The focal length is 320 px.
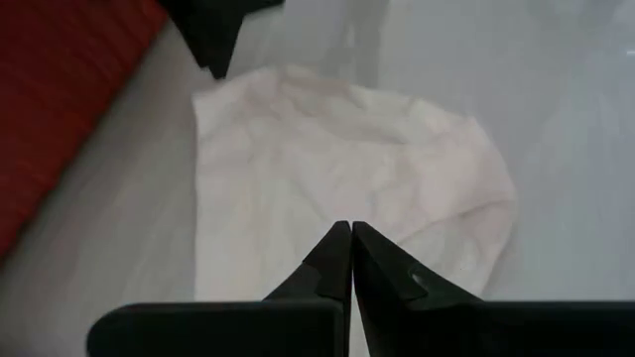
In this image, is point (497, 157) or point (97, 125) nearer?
point (497, 157)

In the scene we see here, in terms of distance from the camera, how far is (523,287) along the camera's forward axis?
0.207 meters

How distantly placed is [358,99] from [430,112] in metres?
0.069

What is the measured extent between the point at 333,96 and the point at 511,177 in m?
0.174

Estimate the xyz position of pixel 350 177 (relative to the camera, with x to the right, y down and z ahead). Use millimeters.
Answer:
(26, -4, 273)

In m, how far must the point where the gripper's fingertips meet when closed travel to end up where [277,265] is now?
0.151

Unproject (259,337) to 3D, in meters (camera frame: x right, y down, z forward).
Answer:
(-0.007, 0.017, 0.036)

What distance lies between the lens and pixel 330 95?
32.3 cm

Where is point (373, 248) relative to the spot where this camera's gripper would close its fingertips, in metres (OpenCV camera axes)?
(0.004, -0.002, -0.027)

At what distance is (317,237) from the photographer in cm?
25.1

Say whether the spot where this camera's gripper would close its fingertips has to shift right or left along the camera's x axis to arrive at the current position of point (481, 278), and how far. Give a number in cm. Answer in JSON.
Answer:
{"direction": "right", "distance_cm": 9.9}

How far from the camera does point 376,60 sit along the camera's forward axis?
336 millimetres

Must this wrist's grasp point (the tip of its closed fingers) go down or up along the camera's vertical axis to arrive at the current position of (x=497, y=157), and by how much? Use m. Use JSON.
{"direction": "up", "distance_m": 0.039}

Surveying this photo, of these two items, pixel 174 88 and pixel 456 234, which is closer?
pixel 456 234

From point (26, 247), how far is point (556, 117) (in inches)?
19.31

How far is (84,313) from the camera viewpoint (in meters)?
0.257

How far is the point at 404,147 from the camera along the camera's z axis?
10.93 inches

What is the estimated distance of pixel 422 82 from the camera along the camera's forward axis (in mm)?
309

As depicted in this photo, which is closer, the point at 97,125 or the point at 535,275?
the point at 535,275

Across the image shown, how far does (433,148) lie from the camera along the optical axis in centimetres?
27.2

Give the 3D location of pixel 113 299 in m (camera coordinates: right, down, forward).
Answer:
(-0.168, 0.096, 0.258)

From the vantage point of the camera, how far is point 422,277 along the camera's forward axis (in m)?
0.067

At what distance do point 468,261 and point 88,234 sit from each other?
0.327m

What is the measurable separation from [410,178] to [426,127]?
0.054 metres

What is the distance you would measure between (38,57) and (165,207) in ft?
0.607
